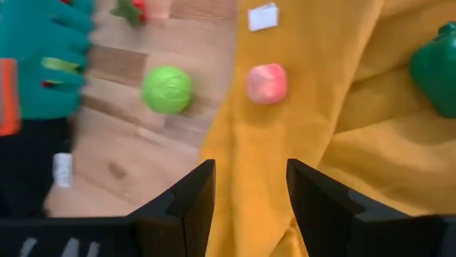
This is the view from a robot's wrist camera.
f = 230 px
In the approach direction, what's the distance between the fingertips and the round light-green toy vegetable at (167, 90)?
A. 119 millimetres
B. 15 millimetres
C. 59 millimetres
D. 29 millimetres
A.
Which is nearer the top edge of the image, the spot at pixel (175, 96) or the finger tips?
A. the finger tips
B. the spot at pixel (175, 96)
B.
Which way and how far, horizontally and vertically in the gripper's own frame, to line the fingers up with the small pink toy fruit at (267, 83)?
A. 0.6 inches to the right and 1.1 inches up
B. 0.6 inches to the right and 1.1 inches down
A.
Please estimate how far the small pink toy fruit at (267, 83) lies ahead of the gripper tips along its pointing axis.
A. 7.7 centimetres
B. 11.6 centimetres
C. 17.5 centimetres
A.
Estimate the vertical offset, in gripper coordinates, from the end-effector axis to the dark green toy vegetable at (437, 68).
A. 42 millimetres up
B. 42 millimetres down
A.
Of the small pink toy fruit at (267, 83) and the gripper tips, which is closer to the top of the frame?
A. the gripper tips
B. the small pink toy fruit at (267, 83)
B.
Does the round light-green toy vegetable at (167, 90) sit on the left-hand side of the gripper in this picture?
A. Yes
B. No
A.
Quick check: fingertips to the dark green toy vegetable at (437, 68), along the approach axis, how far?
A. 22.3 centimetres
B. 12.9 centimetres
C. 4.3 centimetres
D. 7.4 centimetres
C.
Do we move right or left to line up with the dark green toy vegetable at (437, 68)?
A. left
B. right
B.
